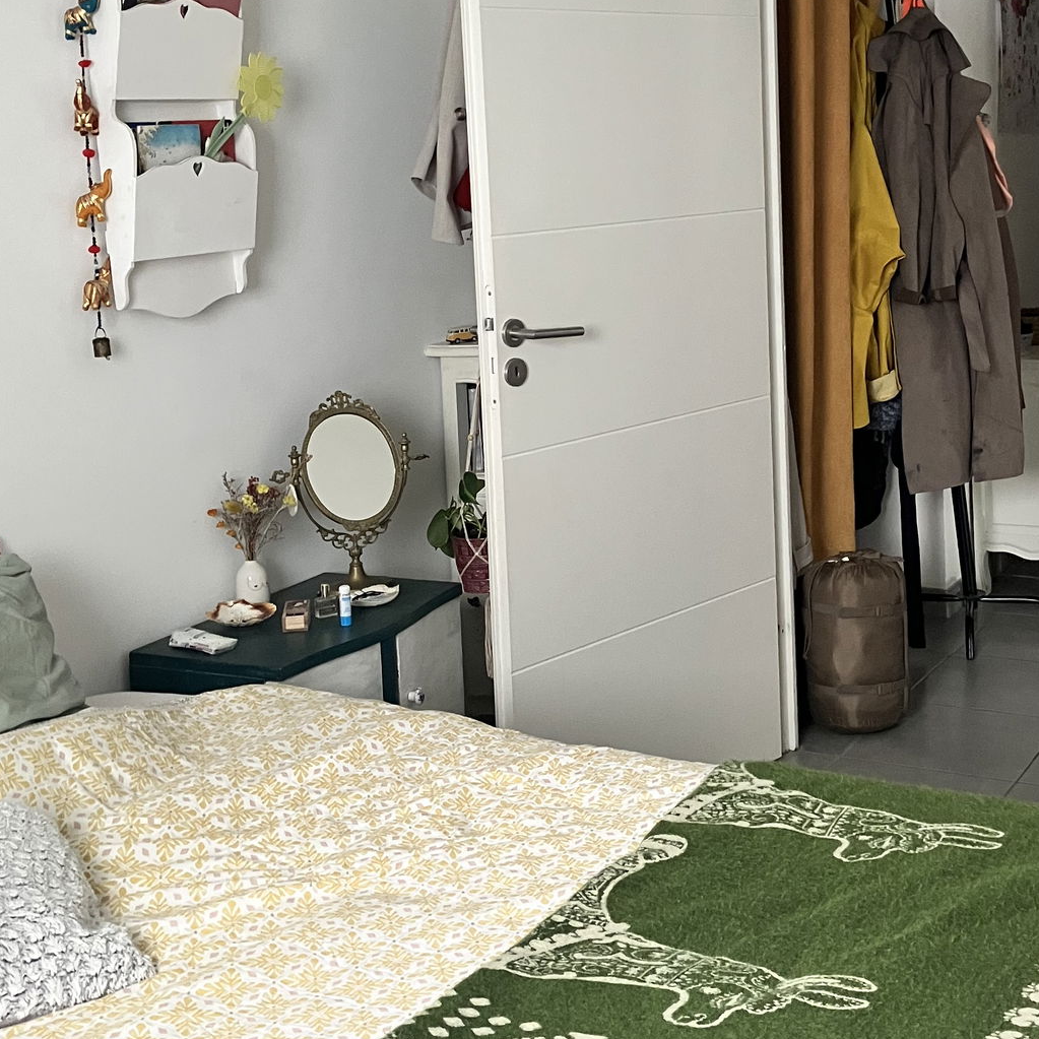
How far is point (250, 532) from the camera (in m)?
3.07
